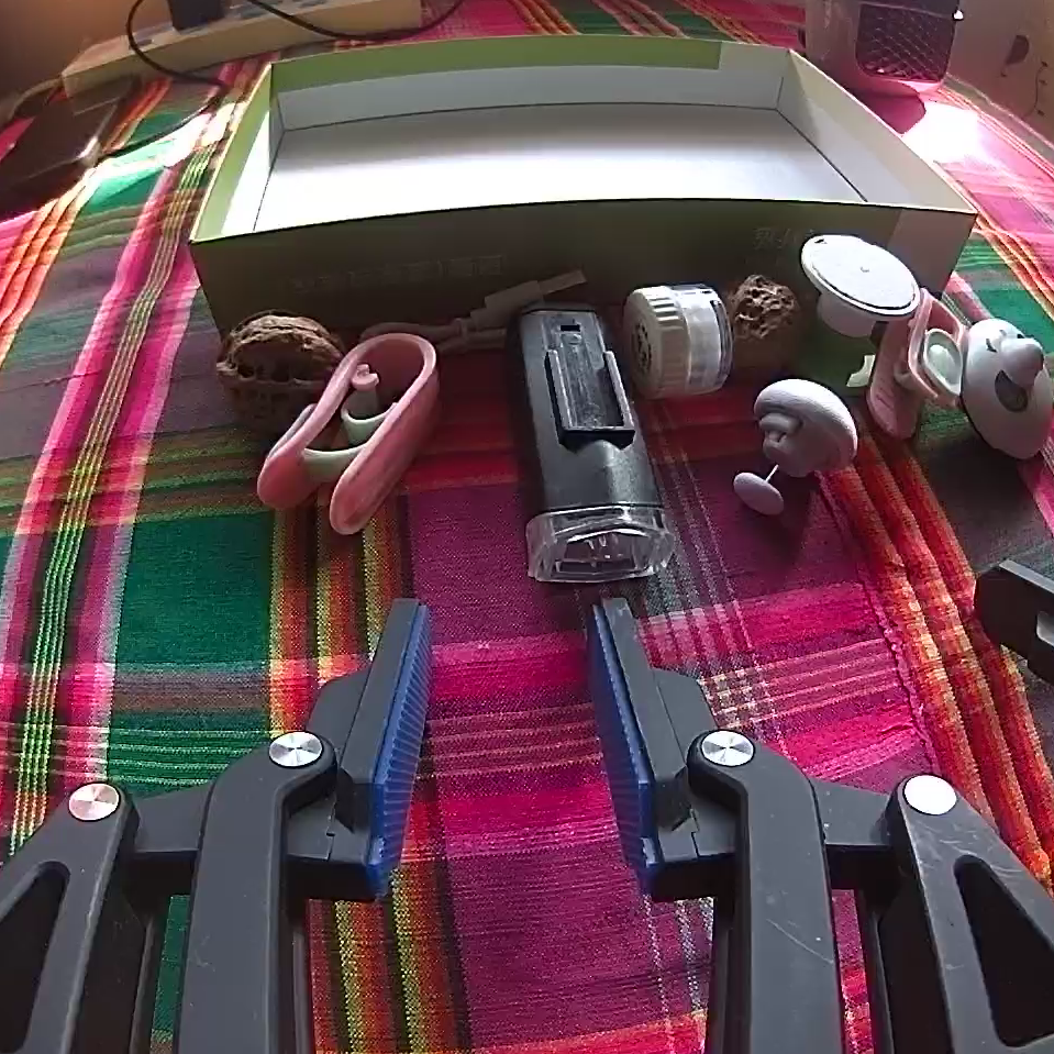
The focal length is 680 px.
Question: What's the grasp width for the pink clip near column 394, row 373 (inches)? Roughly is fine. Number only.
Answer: 1

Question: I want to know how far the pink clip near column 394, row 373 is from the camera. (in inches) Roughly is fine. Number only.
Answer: 6

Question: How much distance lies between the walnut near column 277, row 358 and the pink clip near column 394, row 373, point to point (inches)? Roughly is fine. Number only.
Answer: 1

